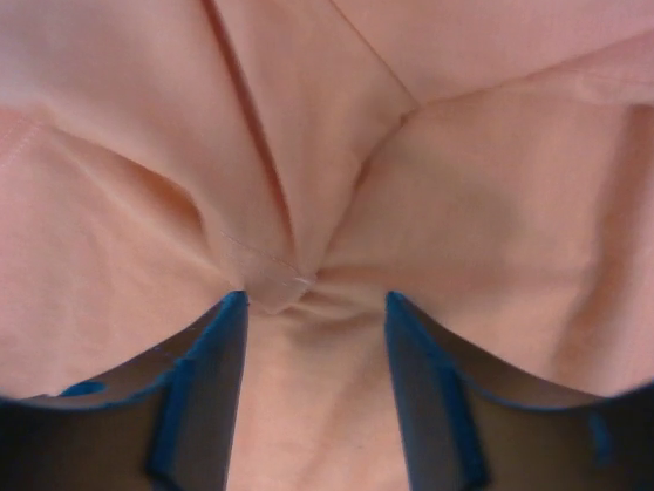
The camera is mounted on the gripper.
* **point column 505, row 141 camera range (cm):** 14.0
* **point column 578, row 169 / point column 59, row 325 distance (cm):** 19.8
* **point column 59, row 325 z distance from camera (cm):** 18.4
